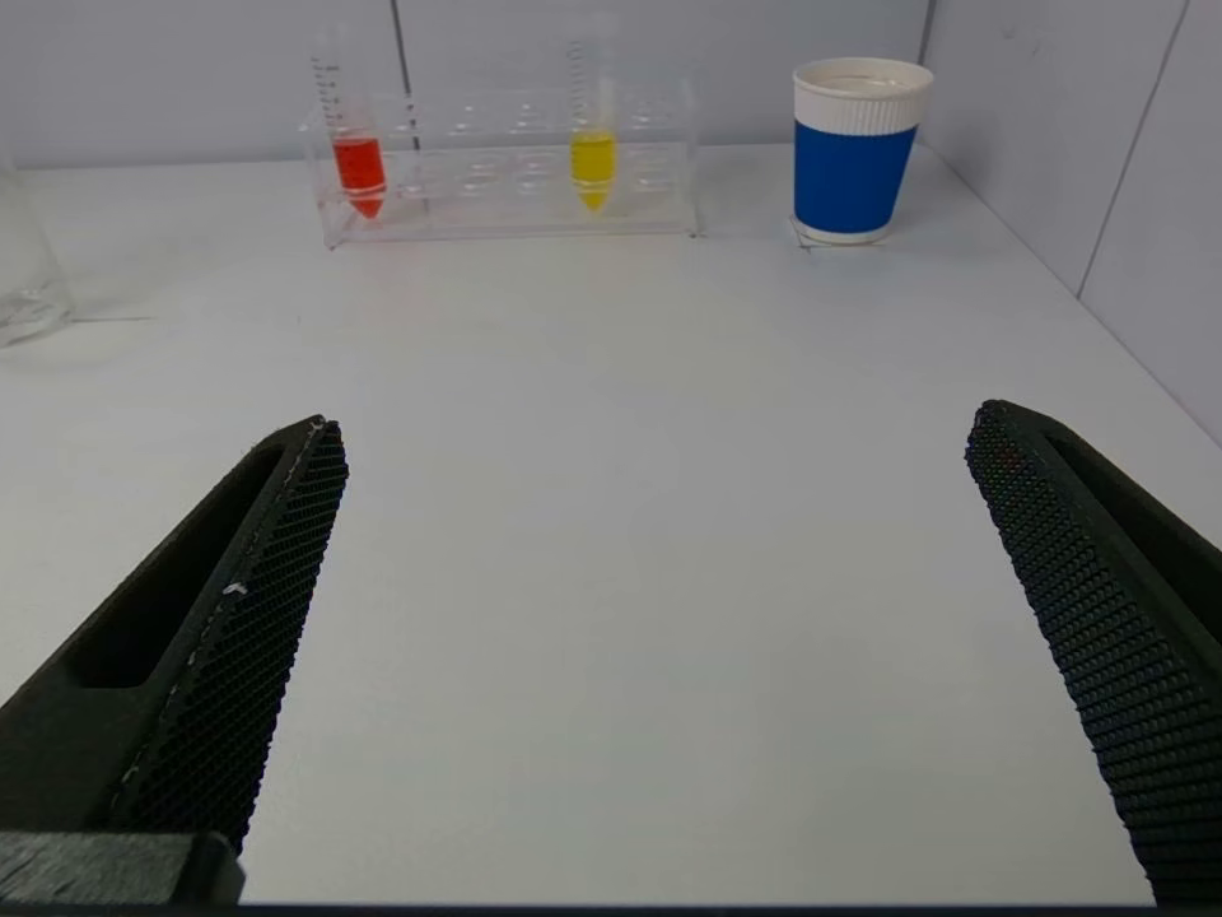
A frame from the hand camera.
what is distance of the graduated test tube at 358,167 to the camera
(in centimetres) 50.7 centimetres
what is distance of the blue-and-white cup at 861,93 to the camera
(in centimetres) 44.3 centimetres
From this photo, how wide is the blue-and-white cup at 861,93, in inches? 2.5 inches
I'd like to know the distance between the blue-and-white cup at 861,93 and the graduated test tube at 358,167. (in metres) 0.295 metres
